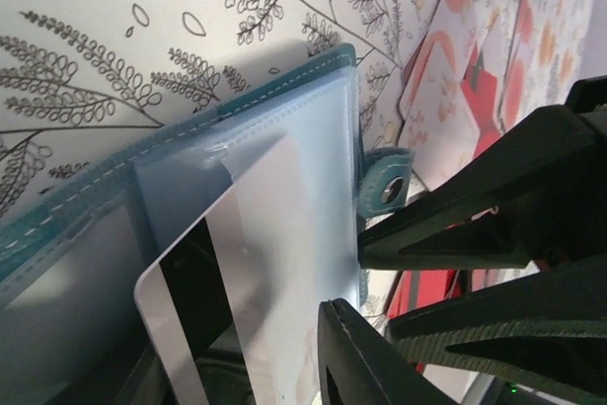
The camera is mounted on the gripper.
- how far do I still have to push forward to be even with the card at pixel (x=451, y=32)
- 13.6 centimeters
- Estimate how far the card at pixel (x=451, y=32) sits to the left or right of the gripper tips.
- Right 9.3 centimeters
